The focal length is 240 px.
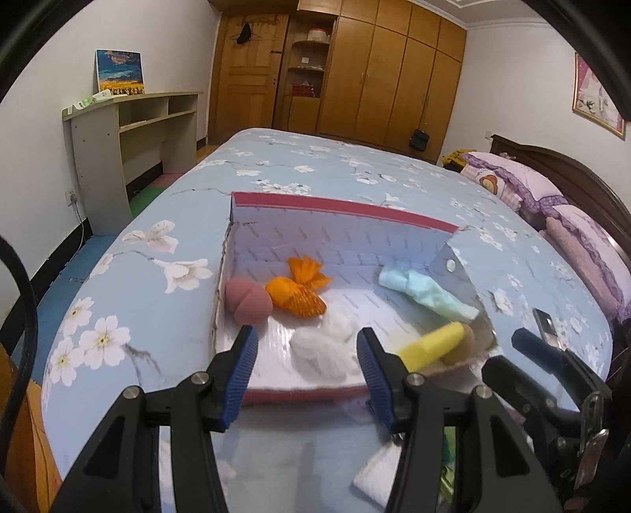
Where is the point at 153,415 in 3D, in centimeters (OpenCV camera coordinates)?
(-5.2, 5.0, 5.9)

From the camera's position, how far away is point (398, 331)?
24.4 centimetres

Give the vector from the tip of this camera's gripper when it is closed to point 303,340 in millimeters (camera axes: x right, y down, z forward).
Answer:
(-1, 23, 61)

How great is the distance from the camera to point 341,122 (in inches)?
90.91

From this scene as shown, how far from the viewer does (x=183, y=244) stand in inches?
11.30

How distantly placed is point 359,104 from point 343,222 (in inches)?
104.30

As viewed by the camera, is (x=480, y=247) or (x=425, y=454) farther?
(x=480, y=247)

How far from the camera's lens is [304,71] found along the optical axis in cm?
223.8

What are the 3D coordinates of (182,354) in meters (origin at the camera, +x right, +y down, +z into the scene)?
(-0.107, 0.074, 0.182)

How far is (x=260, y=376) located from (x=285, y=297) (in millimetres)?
75

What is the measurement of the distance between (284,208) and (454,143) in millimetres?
2980

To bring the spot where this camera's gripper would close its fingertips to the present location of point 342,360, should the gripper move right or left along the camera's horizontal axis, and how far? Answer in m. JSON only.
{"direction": "right", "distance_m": 0.031}

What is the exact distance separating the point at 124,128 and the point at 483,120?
2.99m

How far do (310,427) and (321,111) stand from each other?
2785 millimetres

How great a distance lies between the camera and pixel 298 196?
8.81 inches

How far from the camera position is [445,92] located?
1.93 m

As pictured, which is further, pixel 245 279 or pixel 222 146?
pixel 222 146

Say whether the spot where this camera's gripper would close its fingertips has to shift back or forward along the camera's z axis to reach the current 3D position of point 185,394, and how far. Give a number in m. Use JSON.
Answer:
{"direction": "back", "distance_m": 0.065}

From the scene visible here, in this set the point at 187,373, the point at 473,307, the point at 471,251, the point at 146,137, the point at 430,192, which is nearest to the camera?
the point at 187,373

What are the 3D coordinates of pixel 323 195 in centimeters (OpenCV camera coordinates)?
(3.8, -15.5, 48.7)

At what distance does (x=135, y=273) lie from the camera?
0.779ft

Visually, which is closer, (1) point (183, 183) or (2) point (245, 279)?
(2) point (245, 279)

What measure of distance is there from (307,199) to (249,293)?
104 mm

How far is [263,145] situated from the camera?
80.0cm

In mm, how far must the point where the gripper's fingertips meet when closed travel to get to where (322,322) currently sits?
101

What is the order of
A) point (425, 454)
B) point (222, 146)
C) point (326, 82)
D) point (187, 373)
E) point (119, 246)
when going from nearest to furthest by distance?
point (425, 454)
point (187, 373)
point (119, 246)
point (222, 146)
point (326, 82)

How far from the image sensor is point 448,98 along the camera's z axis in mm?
1971
